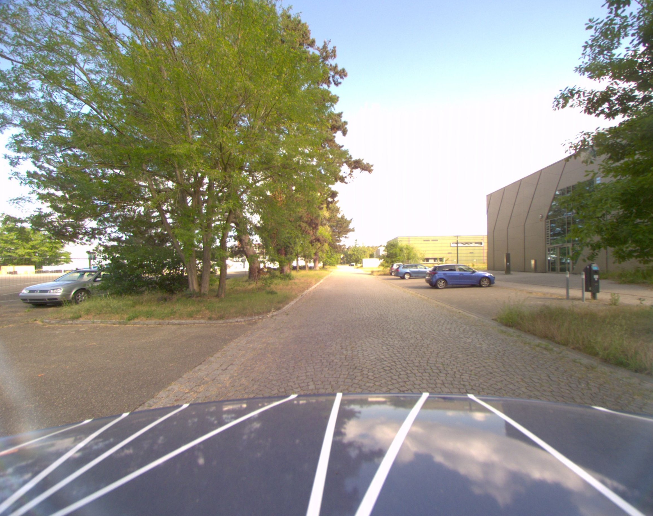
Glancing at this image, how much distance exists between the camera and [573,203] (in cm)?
472

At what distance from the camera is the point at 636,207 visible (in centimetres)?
476

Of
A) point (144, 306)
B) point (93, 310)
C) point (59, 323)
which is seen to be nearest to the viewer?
point (59, 323)

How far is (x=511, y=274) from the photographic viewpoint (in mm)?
23129

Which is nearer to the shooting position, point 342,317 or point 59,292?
point 342,317

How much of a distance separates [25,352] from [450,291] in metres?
15.9

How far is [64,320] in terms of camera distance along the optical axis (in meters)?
8.02

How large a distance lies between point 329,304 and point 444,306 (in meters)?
4.65

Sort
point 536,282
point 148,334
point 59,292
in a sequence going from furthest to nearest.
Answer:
1. point 536,282
2. point 59,292
3. point 148,334

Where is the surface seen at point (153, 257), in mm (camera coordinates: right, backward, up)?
(-7203, -11163, -3)

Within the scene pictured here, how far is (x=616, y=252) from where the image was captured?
514 cm

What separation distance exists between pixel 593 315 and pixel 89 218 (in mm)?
16472

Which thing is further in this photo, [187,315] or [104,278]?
[104,278]

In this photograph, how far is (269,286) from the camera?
40.5 ft

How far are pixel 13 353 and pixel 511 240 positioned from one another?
35.8 metres

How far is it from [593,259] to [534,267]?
74.8ft

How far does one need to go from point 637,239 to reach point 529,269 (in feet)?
86.2

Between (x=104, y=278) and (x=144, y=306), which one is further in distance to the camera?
(x=104, y=278)

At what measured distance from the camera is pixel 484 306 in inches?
373

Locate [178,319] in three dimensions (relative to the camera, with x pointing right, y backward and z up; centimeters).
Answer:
(-408, -731, -171)

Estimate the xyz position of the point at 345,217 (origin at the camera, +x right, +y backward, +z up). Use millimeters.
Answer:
(3122, -39793, 6267)

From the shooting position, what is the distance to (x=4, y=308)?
1098 centimetres

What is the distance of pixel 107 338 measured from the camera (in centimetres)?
648
